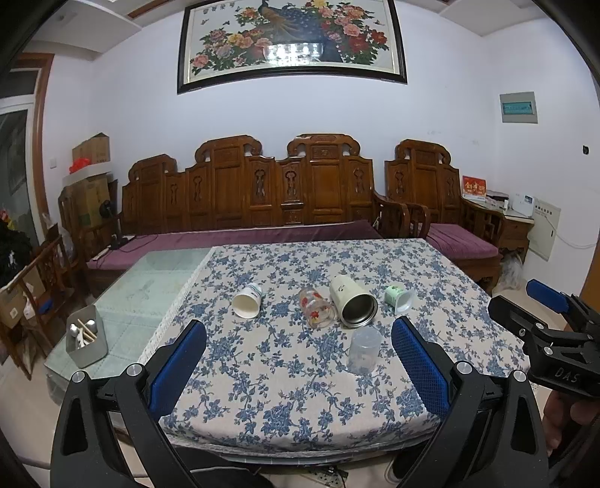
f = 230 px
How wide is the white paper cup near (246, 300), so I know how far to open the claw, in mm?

72 mm

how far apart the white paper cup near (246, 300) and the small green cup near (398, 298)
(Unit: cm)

37.9 cm

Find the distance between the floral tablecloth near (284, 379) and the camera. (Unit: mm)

389 mm

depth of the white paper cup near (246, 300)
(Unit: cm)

54.6 cm

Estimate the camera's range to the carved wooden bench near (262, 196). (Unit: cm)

159.8 cm

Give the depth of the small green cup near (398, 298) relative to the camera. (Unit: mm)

532 mm

